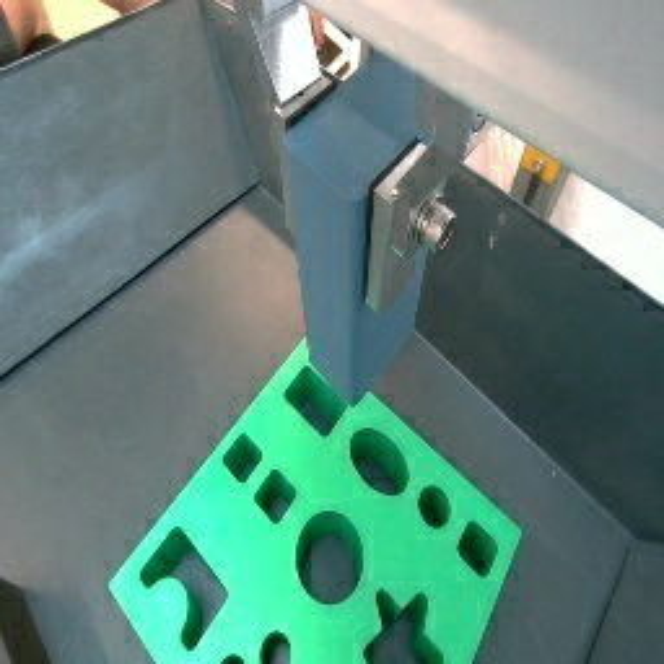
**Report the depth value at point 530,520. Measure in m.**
0.378 m

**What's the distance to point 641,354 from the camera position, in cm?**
29.2 cm

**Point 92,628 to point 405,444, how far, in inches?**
11.3 in

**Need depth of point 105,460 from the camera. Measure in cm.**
39.6 cm

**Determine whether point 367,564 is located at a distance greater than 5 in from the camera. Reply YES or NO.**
YES

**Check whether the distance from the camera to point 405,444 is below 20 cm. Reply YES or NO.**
NO

